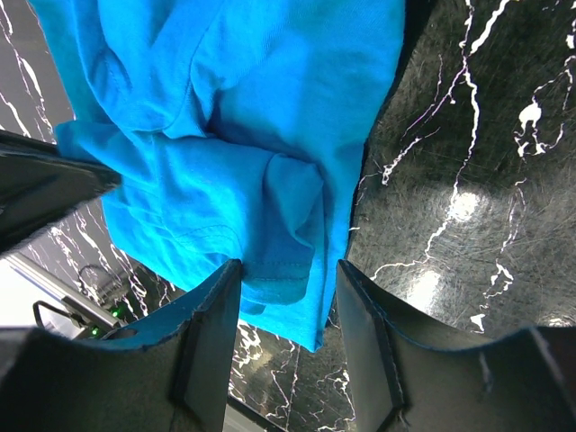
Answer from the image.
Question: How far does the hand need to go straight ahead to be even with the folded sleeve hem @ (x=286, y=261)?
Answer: 0.6cm.

